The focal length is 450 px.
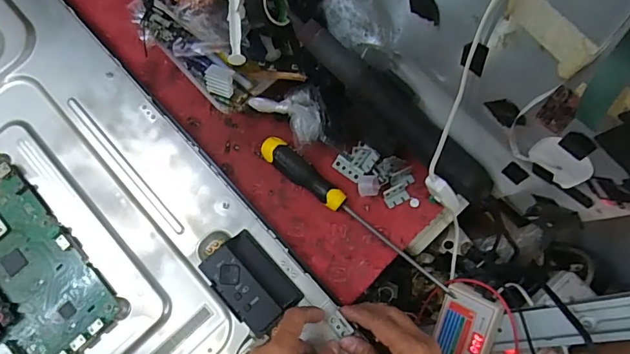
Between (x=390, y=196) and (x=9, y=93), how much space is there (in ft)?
1.431

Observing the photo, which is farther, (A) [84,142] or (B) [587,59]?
(A) [84,142]

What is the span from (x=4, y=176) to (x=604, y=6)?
21.16 inches

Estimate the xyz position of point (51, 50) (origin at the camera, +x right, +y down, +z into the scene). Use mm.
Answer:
(-300, -145, 512)

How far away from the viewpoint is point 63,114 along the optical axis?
1.628ft

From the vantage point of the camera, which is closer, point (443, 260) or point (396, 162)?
point (396, 162)

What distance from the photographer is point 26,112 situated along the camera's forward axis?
19.67 inches

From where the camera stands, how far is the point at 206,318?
45.0 centimetres

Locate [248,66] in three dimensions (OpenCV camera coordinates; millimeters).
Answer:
(-68, -113, 461)

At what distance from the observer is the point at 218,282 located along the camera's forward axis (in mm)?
429

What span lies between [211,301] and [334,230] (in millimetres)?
144

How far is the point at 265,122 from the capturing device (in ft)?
1.645

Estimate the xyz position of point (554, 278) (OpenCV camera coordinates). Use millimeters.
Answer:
(300, 127, 563)

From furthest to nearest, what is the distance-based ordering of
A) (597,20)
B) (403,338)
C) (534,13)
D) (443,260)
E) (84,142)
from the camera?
(443,260)
(84,142)
(403,338)
(534,13)
(597,20)

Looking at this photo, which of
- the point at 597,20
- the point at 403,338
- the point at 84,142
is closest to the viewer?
the point at 597,20

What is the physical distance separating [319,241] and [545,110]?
0.256m

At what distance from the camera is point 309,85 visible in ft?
1.553

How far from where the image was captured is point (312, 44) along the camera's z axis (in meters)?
0.403

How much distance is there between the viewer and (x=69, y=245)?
45.3cm

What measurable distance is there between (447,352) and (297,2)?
1.385 feet

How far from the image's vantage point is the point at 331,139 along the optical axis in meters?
0.472

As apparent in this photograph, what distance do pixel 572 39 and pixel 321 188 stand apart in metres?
0.270
